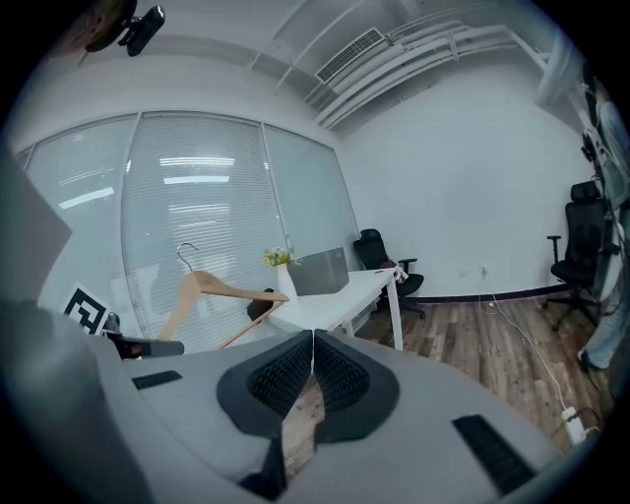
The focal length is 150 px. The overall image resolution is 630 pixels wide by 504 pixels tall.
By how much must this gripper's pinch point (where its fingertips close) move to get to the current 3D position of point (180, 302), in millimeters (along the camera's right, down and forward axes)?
(-237, 36, 101)

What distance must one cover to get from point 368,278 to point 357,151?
1.88 m

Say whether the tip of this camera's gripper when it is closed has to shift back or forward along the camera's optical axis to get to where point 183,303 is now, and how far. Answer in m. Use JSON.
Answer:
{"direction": "forward", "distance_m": 0.103}

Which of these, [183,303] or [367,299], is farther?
[367,299]

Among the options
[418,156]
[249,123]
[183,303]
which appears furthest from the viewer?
[418,156]

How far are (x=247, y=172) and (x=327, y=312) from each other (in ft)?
3.69

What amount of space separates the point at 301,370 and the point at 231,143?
56.90 inches

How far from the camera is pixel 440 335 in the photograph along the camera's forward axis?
101.3 cm

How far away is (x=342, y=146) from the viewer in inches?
77.68

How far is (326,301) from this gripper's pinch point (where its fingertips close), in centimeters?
64.5

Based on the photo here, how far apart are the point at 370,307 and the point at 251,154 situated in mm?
2106

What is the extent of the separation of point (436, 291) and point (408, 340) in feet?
2.67

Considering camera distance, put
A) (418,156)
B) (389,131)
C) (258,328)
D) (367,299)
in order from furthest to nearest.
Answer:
1. (389,131)
2. (418,156)
3. (258,328)
4. (367,299)

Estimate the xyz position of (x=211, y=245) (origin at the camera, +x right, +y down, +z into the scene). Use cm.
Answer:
(-63.8, -4.9, 80.0)

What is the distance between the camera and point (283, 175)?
4.011 ft

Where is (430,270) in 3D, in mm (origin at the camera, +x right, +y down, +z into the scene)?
(1391, 200, 1532)

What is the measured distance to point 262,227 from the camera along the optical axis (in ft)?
3.42

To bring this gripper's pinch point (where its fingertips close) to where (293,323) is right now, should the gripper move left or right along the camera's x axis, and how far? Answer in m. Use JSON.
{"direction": "left", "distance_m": 0.080}

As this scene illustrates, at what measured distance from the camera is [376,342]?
50.38 inches

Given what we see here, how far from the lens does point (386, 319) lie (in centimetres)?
160.7

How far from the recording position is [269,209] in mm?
1100

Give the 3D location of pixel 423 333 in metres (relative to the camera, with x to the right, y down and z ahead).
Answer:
(1.032, 0.760, 1.135)

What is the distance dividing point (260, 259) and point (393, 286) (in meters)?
0.96

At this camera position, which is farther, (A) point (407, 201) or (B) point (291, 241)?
(A) point (407, 201)

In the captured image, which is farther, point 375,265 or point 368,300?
point 375,265

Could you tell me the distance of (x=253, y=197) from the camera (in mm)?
1024

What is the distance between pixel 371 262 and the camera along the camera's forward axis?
171.1 cm
